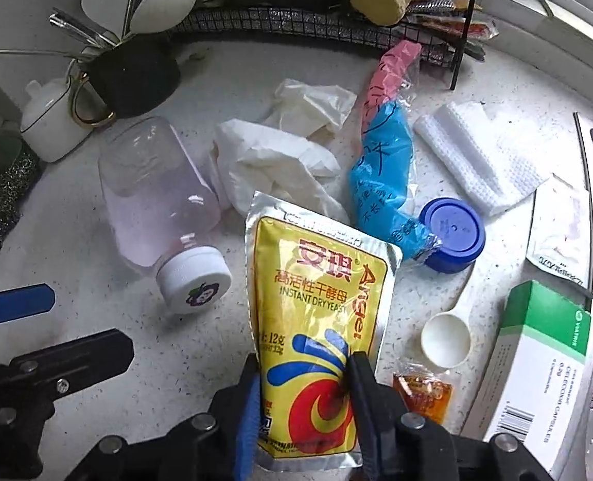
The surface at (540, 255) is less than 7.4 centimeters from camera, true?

No.

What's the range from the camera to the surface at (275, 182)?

That's 19.2 centimeters.

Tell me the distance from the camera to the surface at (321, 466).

The camera is 9.6 centimeters from the surface at (321, 466).

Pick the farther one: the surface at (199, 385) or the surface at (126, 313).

The surface at (126, 313) is more distant.

